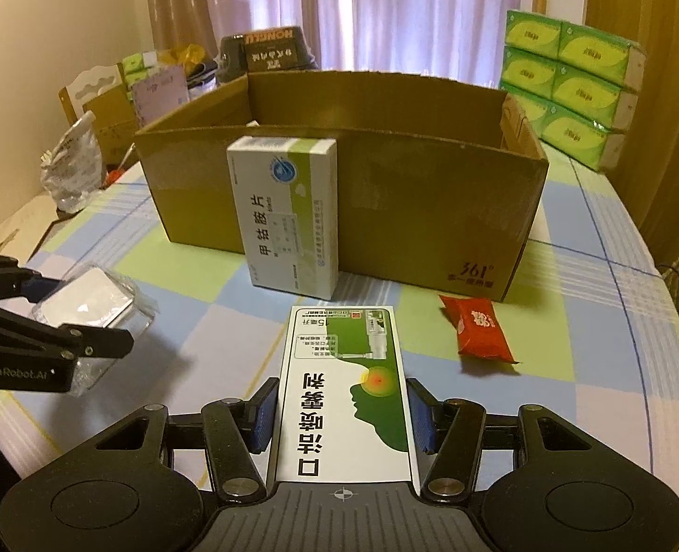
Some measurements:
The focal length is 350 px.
1. What distance is there between the open cardboard box seen at 414,202 and the red snack packet seen at 480,329?
[A] 7.9 in [B] 3.8 in
B
2. What distance is there between pixel 199,311 and the crumpled plastic bag seen at 74,170?
[A] 85.2 in [B] 166.8 in [C] 43.6 in [D] 22.3 in
C
3. What distance is there between pixel 452,39 and pixel 453,28?
[A] 2.0 in [B] 3.3 in
A
4. What distance is there between pixel 315,30 and pixel 343,15?
[A] 5.5 in [B] 15.7 in [C] 9.3 in [D] 3.3 in
A
5. What distance is there between pixel 184,101 and pixel 52,414?
[A] 36.5 in [B] 89.0 in [C] 57.0 in
C
6. Which is the closer of the two, the crumpled plastic bag seen at 74,170 or the open cardboard box seen at 414,202?
[A] the crumpled plastic bag [B] the open cardboard box
B
7. Does pixel 343,15 appear deeper in the image than pixel 199,311?
[A] No [B] Yes
B
8. Tell me: pixel 315,30 or the red snack packet seen at 480,329, which is nearer the camera?
[A] pixel 315,30 [B] the red snack packet seen at 480,329
B
